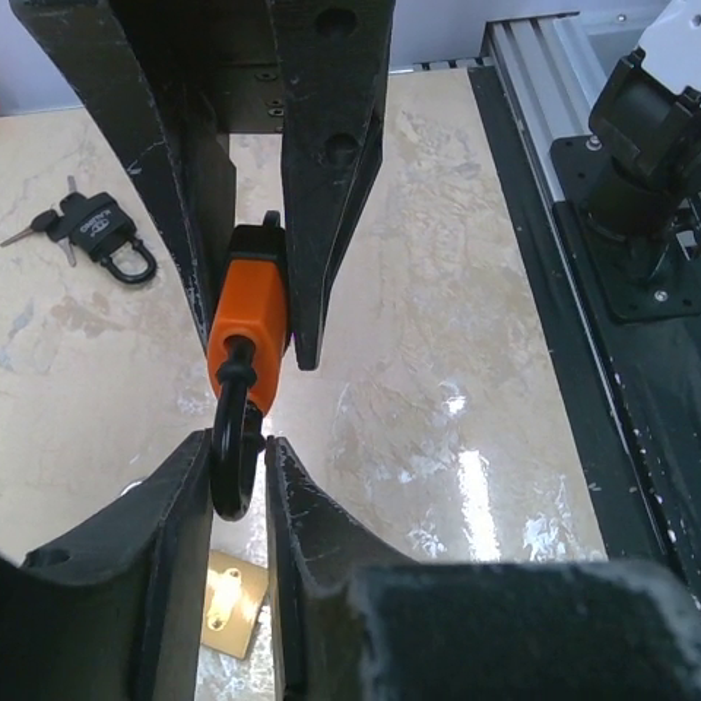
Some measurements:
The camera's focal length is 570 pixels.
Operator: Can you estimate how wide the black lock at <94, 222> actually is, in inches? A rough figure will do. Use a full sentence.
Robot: The span of the black lock at <94, 222> from edge to edge is 2 in.
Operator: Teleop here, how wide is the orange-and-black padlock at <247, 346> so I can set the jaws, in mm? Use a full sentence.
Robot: To fit around the orange-and-black padlock at <247, 346>, the fingers should spread 20 mm.
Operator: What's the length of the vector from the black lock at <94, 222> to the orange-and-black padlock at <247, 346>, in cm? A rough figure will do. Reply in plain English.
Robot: Straight-line distance, the black lock at <94, 222> to the orange-and-black padlock at <247, 346>: 42 cm.
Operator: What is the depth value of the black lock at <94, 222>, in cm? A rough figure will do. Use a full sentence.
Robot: The black lock at <94, 222> appears at a camera distance of 52 cm.
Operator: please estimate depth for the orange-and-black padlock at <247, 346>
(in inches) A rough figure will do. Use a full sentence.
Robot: The estimated depth of the orange-and-black padlock at <247, 346> from the camera is 6 in.
